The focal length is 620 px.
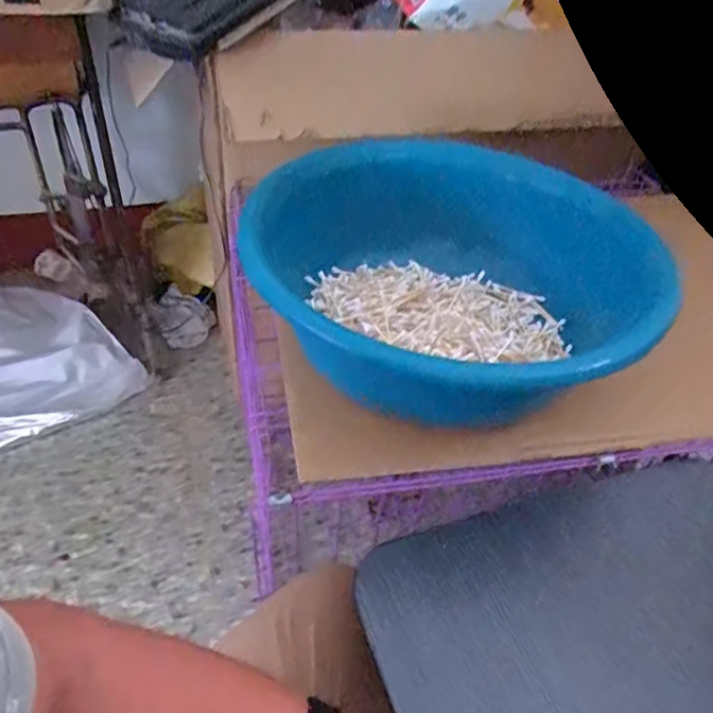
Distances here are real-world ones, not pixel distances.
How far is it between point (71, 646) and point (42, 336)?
1.072 m

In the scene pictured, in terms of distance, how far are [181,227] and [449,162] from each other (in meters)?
0.880

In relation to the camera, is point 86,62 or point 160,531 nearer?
point 86,62

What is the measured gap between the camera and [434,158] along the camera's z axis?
66.5 cm

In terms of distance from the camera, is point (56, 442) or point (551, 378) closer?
point (551, 378)

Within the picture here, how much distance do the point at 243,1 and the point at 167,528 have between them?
80.2 centimetres

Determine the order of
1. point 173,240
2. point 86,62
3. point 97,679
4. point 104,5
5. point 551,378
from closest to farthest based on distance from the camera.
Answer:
point 97,679, point 551,378, point 104,5, point 86,62, point 173,240

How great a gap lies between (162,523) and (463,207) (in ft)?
2.409

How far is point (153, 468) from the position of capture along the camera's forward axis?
3.735ft

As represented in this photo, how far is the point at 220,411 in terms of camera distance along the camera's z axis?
48.79 inches

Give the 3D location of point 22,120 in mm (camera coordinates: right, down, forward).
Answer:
(-547, -387, 1019)

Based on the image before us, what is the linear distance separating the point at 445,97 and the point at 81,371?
0.836 m

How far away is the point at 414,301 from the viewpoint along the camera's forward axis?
651 mm

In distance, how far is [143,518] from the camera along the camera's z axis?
3.497 feet

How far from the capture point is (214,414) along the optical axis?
4.054 feet

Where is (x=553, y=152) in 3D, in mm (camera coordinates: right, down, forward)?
(297, -308, 938)

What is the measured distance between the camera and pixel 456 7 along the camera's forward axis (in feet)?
2.618

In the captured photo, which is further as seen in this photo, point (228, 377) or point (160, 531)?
point (228, 377)

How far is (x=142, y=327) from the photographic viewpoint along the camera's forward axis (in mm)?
1301

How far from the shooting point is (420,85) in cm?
86.6

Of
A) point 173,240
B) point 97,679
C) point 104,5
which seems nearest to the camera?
point 97,679

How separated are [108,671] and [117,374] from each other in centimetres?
103.4

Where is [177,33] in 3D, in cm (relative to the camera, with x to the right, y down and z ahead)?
(-20.6, -37.3, 71.8)
